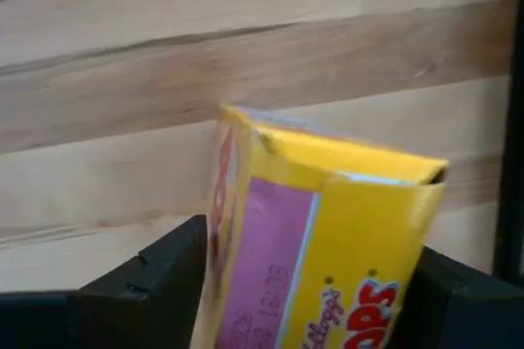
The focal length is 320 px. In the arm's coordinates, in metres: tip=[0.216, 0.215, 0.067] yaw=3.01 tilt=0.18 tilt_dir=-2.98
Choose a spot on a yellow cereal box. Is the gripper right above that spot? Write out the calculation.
Yellow cereal box: at (327, 241)
Spot straight below the gripper: (285, 228)
Gap right in the image ≈ -0.004 m
Gap up in the image ≈ 0.020 m, ignoring height (the point only appears below the landing spot because of the viewpoint)
Image right, in the arm's axes = (cos(yaw), sin(yaw)) = (cos(3.01), sin(3.01)) = (-0.991, 0.131)
Image up, in the arm's axes = (-sin(yaw), cos(yaw)) = (-0.131, -0.991)
Move = gap right × image right + gap up × image up = -0.004 × (-0.991, 0.131) + 0.020 × (-0.131, -0.991) = (0.001, -0.020) m
Goal = tip + move = (0.216, 0.215) + (0.001, -0.020) = (0.217, 0.195) m
Length of the move = √(0.001² + (-0.020)²) = 0.02002 m
Lined up (within 0.02 m)? 0.02002 ≥ 0.02, so no
